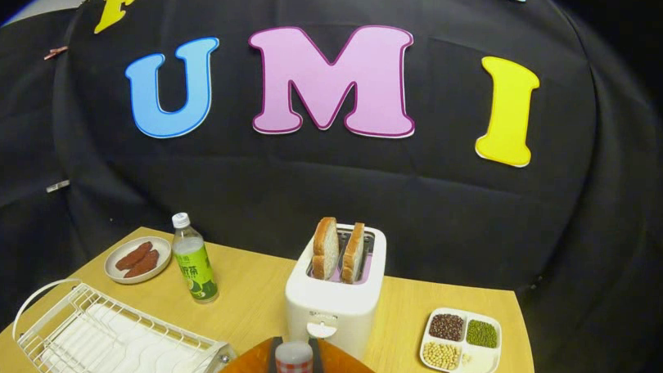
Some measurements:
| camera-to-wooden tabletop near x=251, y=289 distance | 49.1 cm |
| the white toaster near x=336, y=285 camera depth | 30.5 cm |
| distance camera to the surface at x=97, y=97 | 59.4 cm |
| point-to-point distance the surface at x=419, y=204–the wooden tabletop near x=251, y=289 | 43.0 cm |
